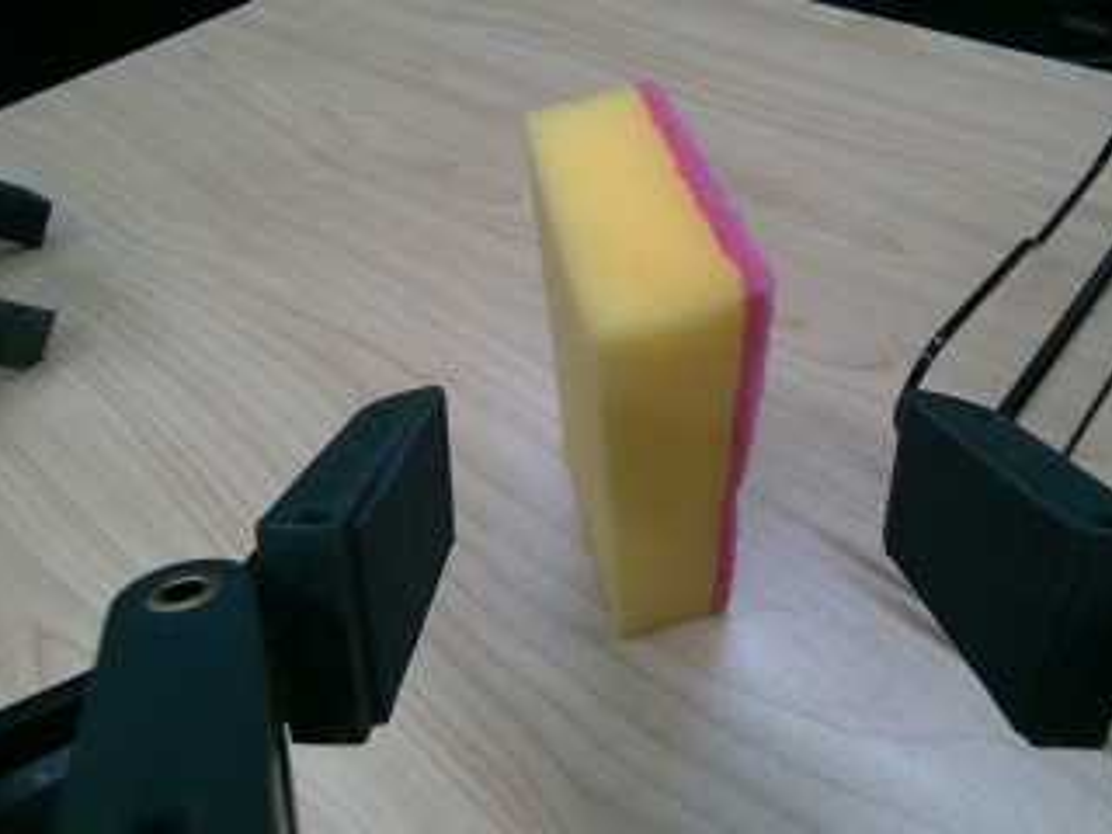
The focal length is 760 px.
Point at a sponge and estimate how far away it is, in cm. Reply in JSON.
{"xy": [651, 349], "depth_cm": 11.6}
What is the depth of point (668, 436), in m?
0.133
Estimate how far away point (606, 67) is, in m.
0.393
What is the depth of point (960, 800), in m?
0.164
